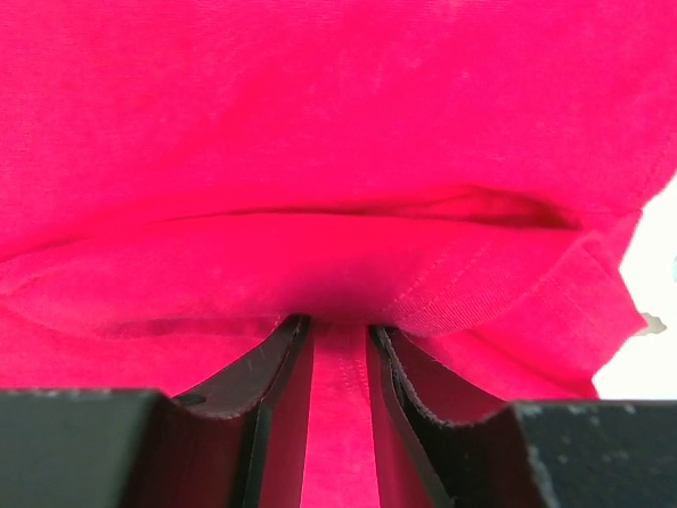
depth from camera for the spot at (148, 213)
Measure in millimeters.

136 millimeters

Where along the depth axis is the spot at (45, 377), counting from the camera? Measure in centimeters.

15.0 centimeters

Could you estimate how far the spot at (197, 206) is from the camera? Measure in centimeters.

13.9 centimeters

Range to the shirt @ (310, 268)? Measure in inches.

5.6 inches

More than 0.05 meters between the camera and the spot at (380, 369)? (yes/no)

yes

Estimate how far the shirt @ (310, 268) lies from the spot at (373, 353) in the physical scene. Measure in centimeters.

3.4 centimeters

